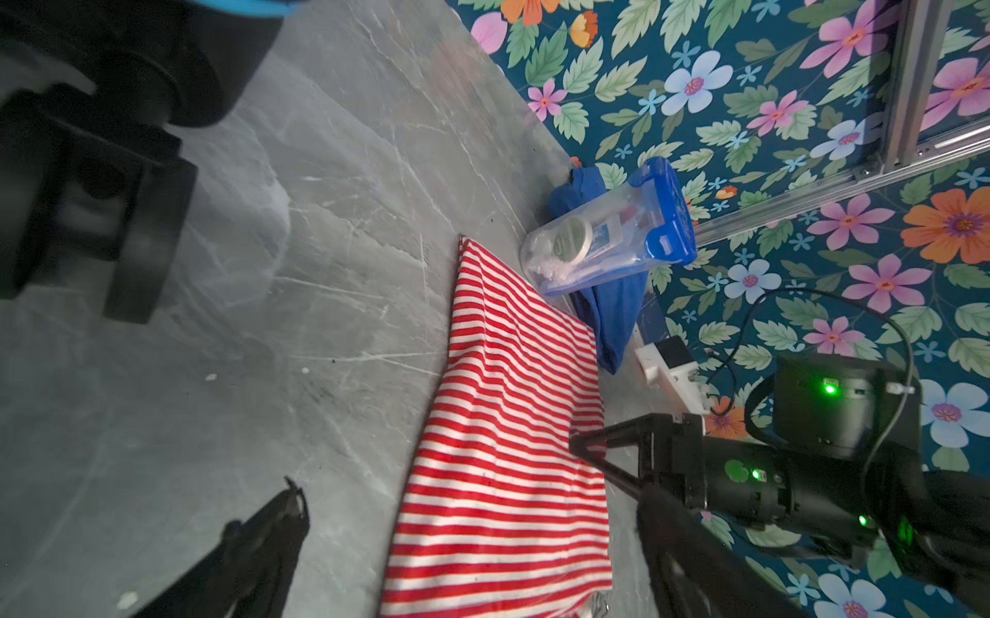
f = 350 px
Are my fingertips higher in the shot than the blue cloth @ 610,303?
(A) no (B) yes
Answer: (A) no
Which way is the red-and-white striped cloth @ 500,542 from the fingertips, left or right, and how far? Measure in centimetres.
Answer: right: 1.9 centimetres
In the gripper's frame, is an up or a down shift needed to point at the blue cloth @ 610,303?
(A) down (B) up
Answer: (A) down
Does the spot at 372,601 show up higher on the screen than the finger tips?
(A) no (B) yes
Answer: (A) no
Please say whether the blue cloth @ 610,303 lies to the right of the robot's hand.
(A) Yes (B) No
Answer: (A) Yes
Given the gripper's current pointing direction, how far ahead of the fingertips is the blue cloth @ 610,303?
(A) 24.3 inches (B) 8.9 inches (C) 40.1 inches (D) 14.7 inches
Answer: (D) 14.7 inches
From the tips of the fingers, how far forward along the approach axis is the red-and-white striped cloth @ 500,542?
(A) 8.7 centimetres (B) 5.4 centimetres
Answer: (A) 8.7 centimetres
